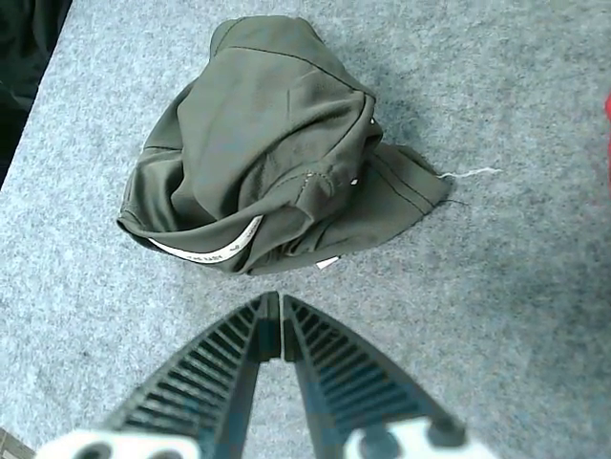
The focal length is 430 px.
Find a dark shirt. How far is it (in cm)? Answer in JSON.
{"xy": [267, 144], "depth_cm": 19.4}
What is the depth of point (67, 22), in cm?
40.3
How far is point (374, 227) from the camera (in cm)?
23.4
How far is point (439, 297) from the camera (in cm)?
22.6
